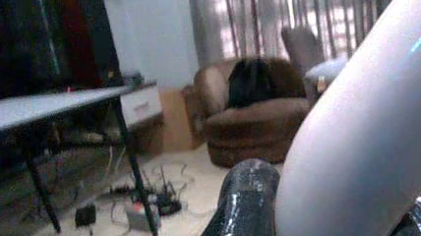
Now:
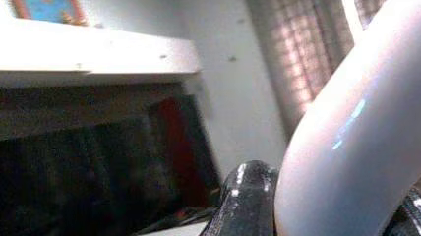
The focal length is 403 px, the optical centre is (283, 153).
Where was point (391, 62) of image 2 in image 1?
moved
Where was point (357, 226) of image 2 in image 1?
moved
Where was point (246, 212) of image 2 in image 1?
on the gripper
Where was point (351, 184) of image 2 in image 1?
moved
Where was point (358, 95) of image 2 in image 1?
moved
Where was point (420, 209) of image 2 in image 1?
on the gripper
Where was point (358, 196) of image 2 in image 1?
moved
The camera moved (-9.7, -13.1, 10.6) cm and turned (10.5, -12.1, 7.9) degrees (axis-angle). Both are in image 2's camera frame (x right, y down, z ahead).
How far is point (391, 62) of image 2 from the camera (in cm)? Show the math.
Same point in image 1: it moved, so can't triangulate
Depth by eye ≈ 6.1 cm
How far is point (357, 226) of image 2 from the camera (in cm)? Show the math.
Same point in image 1: it moved, so can't triangulate
Depth by eye ≈ 6.4 cm
